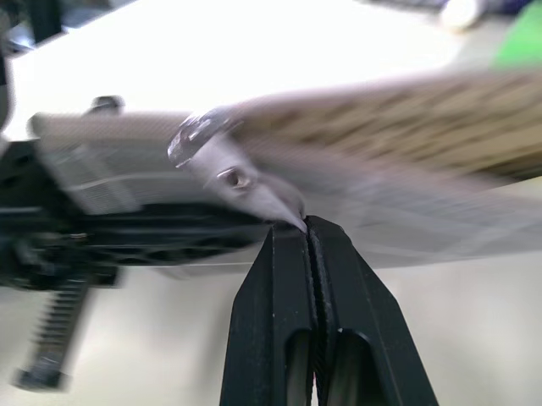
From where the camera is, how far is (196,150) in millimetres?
76

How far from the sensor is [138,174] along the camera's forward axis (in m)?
0.089

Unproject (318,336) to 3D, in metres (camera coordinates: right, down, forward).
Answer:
(0.009, 0.025, 0.063)

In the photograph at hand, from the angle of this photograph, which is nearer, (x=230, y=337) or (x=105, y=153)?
(x=230, y=337)

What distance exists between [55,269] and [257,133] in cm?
8.9

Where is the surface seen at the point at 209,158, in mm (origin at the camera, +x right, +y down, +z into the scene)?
(-13, -10, 75)

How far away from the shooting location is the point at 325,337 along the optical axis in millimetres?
61

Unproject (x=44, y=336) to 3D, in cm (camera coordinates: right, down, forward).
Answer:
(-7.4, 4.4, 11.0)

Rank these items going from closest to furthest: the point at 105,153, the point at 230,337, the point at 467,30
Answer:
1. the point at 230,337
2. the point at 105,153
3. the point at 467,30

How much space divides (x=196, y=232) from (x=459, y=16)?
1.697 feet

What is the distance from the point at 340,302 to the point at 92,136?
0.217ft

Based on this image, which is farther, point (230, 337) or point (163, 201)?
point (163, 201)

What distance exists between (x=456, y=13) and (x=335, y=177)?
0.500 meters

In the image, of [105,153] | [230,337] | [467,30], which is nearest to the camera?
[230,337]

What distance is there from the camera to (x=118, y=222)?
104mm

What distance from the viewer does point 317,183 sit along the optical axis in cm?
8.8

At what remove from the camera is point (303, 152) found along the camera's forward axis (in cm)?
8.1

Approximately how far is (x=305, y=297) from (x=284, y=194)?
0.027m

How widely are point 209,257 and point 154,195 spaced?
0.032 meters

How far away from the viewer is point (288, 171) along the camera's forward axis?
0.274 ft

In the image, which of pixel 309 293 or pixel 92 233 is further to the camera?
pixel 92 233

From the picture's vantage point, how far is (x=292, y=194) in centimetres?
8.5

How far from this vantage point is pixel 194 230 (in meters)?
0.101
